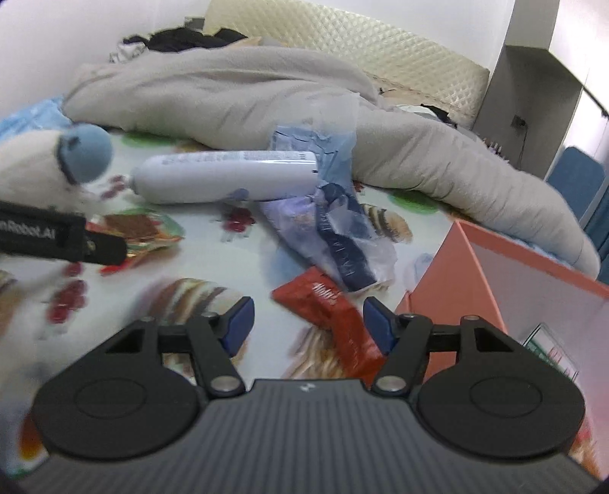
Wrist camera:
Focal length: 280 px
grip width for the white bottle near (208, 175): 55 millimetres
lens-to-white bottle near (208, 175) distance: 298 millimetres
